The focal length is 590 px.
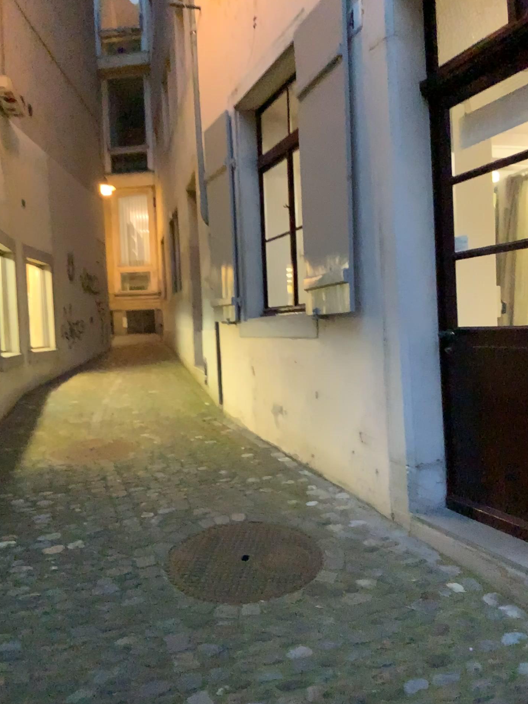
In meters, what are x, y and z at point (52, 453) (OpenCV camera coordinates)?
(-1.62, 0.77, 4.55)

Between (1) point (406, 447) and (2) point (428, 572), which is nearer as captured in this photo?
(2) point (428, 572)

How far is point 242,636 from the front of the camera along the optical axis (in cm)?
220

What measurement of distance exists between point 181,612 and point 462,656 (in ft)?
3.51

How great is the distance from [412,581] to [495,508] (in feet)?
1.80

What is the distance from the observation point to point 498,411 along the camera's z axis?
2.70m

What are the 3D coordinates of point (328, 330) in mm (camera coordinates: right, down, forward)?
(390, -130, 3561)

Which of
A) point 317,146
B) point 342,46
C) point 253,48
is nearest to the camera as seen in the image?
point 342,46

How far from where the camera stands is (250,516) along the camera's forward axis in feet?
10.6

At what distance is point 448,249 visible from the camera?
2.96m

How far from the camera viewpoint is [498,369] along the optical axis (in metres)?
2.70

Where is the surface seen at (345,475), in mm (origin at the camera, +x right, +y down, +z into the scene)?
(486, 735, 3542)

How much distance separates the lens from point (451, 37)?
3374 mm

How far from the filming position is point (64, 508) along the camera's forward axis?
3.43 metres

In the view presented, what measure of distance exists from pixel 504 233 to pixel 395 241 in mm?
812

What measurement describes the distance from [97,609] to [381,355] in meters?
1.74

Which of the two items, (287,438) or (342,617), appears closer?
(342,617)

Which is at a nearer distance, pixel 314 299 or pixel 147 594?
pixel 147 594

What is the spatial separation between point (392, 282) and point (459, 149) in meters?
0.95

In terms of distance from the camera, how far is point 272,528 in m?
3.10

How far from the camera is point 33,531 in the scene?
3.16 m

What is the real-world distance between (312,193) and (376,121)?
0.74 metres

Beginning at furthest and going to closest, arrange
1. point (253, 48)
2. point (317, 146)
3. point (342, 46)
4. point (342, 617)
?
point (253, 48) → point (317, 146) → point (342, 46) → point (342, 617)
